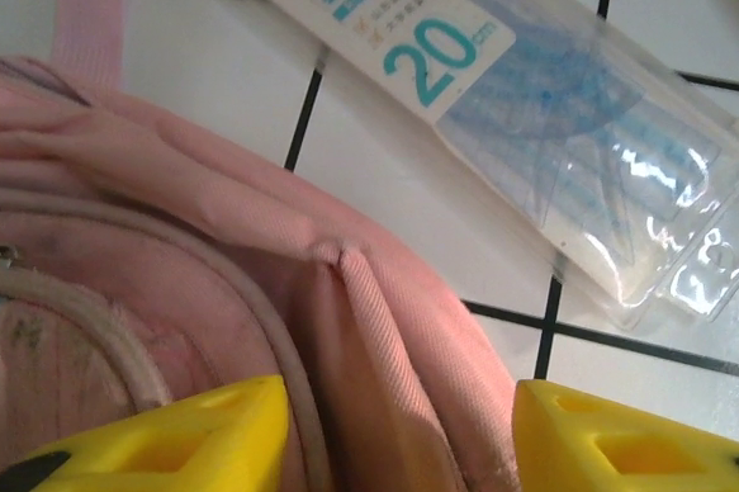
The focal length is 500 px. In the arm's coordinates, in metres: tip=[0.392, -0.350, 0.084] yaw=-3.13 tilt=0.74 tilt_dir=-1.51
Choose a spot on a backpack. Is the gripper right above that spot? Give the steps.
Backpack: at (180, 334)
Where the gripper would land: (401, 399)
Gap right in the image ≈ -0.053 m
Gap up in the image ≈ 0.014 m
Image right, in the arm's axes = (cos(yaw), sin(yaw)) = (cos(-3.13), sin(-3.13)) = (-1.000, -0.012)
Image up, in the arm's axes = (-sin(yaw), cos(yaw)) = (0.012, -1.000)
Move = gap right × image right + gap up × image up = -0.053 × (-1.000, -0.012) + 0.014 × (0.012, -1.000) = (0.053, -0.013) m
New position = tip + move = (0.392, -0.350) + (0.053, -0.013) = (0.445, -0.363) m
Length of the move = √(0.053² + (-0.013)²) = 0.055 m
Lined up (within 0.02 m)? 0.055 ≥ 0.02, so no
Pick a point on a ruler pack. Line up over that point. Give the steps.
Ruler pack: at (534, 104)
Where the gripper would land: (401, 399)
Gap right in the image ≈ 0.046 m
Gap up in the image ≈ 0.095 m
Image right, in the arm's axes = (cos(yaw), sin(yaw)) = (cos(-3.13), sin(-3.13)) = (-1.000, -0.012)
Image up, in the arm's axes = (-sin(yaw), cos(yaw)) = (0.012, -1.000)
Move = gap right × image right + gap up × image up = 0.046 × (-1.000, -0.012) + 0.095 × (0.012, -1.000) = (-0.045, -0.096) m
New position = tip + move = (0.392, -0.350) + (-0.045, -0.096) = (0.347, -0.446) m
Length of the move = √((-0.045)² + (-0.096)²) = 0.106 m
Already lined up (within 0.02 m)? 0.106 ≥ 0.02, so no
